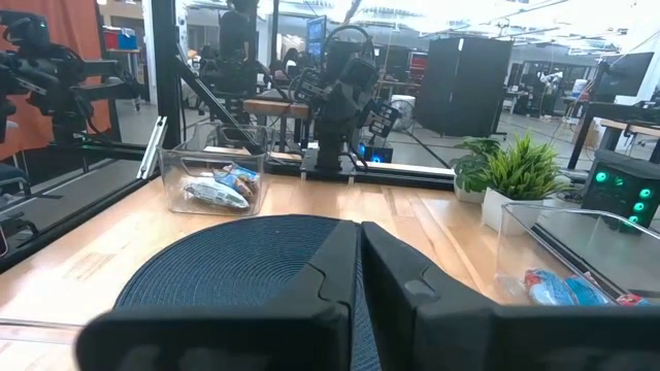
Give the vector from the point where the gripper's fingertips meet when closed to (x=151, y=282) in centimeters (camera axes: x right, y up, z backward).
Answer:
(-20.8, -9.2, -25.7)

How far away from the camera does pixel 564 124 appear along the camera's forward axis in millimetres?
4559

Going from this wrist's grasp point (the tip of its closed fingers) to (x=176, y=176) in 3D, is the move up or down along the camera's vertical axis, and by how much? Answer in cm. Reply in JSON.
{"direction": "up", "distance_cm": 3.0}

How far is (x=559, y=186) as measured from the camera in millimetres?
530

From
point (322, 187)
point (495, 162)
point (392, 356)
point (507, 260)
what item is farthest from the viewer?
point (322, 187)

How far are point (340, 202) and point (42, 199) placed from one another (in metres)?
0.495

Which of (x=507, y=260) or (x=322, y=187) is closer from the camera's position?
(x=507, y=260)

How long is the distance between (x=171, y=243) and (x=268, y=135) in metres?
0.389

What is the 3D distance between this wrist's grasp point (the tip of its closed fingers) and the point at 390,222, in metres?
0.483

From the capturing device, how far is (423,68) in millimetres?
4833

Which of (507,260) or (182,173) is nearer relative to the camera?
(507,260)

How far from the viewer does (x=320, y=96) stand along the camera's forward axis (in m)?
0.579

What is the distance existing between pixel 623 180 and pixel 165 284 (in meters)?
3.877

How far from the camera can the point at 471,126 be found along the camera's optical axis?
15.770 ft

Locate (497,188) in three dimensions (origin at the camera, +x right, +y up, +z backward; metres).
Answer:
(0.291, -0.007, -0.570)

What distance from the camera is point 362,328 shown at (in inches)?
13.11

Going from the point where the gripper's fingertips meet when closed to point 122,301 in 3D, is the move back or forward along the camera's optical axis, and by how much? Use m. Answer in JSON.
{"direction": "forward", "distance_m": 0.226}

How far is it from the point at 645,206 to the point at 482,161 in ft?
11.023

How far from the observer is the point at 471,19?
4.455 meters

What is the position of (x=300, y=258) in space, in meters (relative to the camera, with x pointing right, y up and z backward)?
(-0.037, -0.099, -0.445)

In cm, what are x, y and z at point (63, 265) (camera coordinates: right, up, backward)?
(-31.1, -9.6, -38.5)

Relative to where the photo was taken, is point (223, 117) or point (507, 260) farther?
point (223, 117)

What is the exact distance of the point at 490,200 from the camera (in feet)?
1.918

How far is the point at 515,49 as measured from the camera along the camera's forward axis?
4.505 meters

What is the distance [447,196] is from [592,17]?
5092 millimetres

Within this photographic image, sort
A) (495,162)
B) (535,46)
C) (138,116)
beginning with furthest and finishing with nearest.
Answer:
(535,46), (138,116), (495,162)

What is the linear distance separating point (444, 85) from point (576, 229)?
476.5 cm
